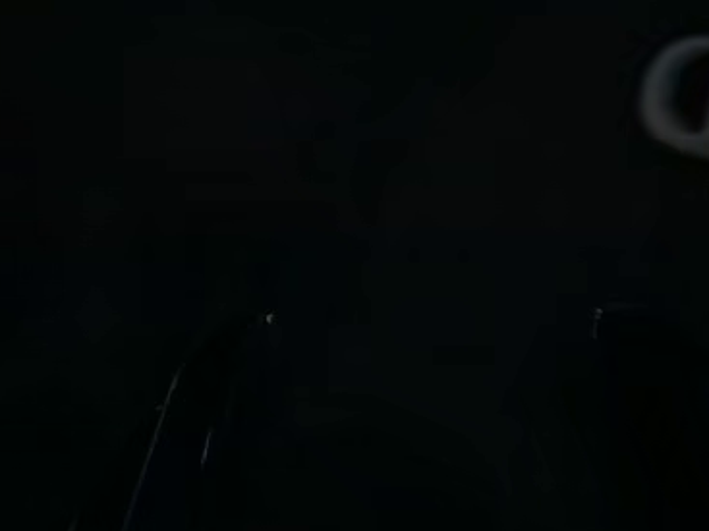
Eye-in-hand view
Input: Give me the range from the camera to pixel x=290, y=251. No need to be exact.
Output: approximately 67 centimetres
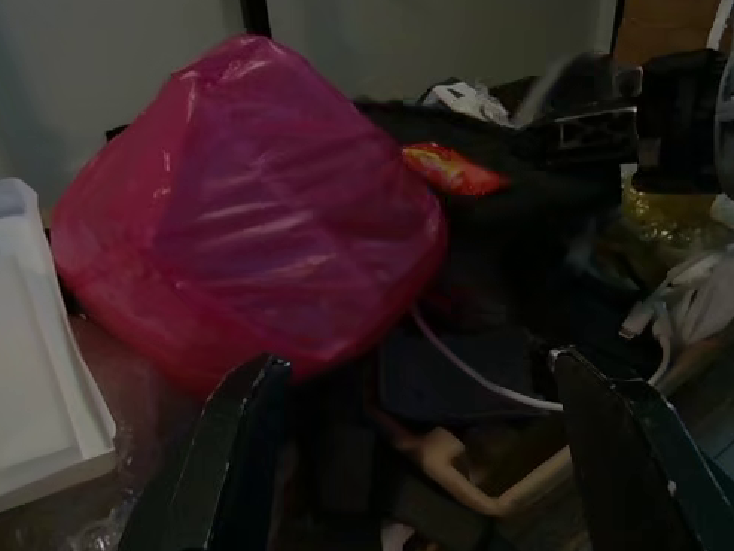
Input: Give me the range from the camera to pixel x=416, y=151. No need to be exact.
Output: approximately 35 centimetres
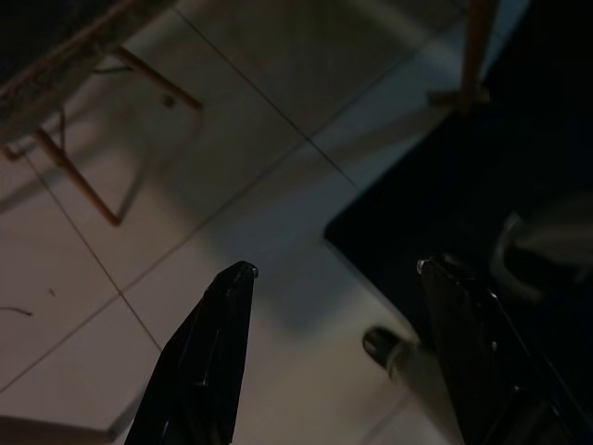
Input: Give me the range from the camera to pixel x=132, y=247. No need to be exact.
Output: approximately 89 centimetres
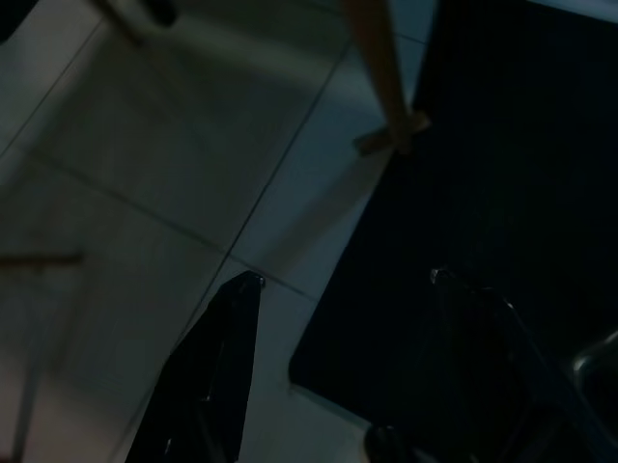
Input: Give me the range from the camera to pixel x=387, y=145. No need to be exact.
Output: approximately 77 centimetres
